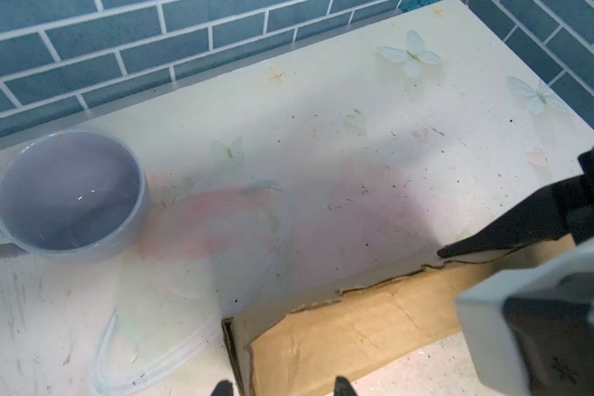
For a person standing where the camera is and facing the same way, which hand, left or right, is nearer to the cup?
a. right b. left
b. left
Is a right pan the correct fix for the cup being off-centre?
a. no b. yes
a. no
